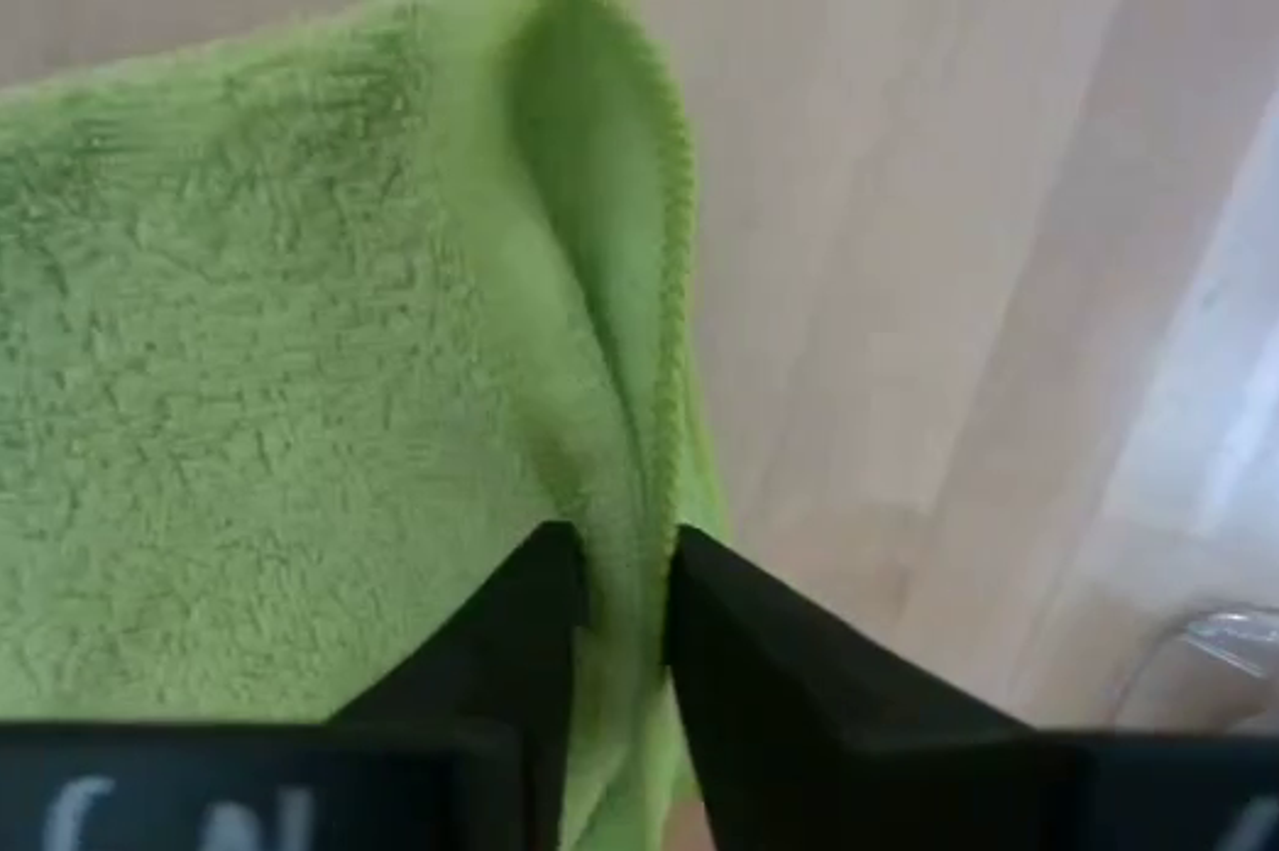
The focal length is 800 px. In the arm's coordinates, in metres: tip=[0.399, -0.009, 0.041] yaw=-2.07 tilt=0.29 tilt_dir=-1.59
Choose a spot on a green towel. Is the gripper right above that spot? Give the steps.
Green towel: at (216, 316)
Going straight down, the gripper lands at: (547, 513)
Gap right in the image ≈ -0.051 m
Gap up in the image ≈ 0.034 m
Image right, in the arm's axes = (cos(yaw), sin(yaw)) = (cos(-2.07), sin(-2.07)) = (-0.479, -0.878)
Image up, in the arm's axes = (-sin(yaw), cos(yaw)) = (0.878, -0.479)
Move = gap right · image right + gap up · image up = -0.051 · (-0.479, -0.878) + 0.034 · (0.878, -0.479) = (0.054, 0.028) m
Target = tip + move = (0.399, -0.009) + (0.054, 0.028) = (0.453, 0.019) m
Length of the move = √(0.054² + 0.028²) = 0.061 m
Lined up (within 0.02 m)? 0.061 ≥ 0.02, so no
